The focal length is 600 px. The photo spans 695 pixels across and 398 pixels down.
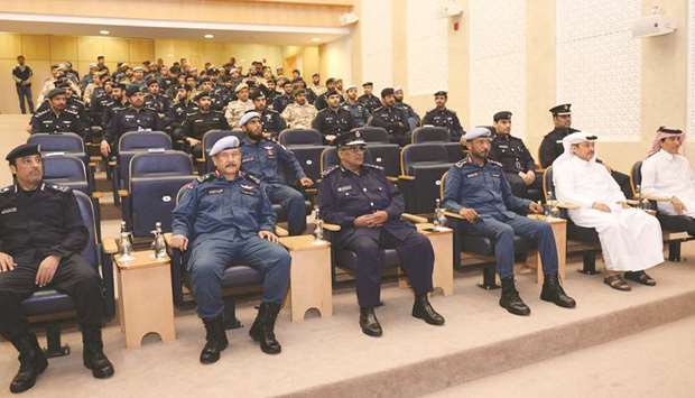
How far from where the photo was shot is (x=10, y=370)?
111 inches

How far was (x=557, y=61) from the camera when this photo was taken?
7750 millimetres

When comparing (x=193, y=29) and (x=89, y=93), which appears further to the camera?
(x=193, y=29)

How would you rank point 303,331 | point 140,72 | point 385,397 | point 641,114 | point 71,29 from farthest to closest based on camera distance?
point 71,29, point 140,72, point 641,114, point 303,331, point 385,397

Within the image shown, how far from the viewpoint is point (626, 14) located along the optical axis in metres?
6.75

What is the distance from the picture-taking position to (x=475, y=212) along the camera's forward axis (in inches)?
154

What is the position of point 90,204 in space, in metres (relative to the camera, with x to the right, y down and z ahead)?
(-1.43, 0.03, 3.30)

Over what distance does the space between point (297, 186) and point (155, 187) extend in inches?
47.2

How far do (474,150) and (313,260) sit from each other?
1.45m

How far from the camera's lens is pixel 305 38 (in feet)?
46.6

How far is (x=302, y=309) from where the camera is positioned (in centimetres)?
350

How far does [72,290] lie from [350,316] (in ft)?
5.02

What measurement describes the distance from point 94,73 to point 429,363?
9.09m

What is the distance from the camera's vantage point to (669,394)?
9.34ft

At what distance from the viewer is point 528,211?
4.27 metres

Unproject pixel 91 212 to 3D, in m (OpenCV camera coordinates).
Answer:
(-1.42, 0.07, 3.31)

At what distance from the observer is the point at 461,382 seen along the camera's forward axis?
2.96m

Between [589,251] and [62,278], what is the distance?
11.5 ft

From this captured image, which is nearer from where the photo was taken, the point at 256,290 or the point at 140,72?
the point at 256,290

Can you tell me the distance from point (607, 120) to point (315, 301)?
16.5 feet

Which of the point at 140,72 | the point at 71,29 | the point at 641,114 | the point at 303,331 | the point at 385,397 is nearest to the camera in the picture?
the point at 385,397

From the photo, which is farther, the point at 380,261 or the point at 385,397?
the point at 380,261

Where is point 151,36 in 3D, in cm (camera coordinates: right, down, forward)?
(-430, -357, 1310)
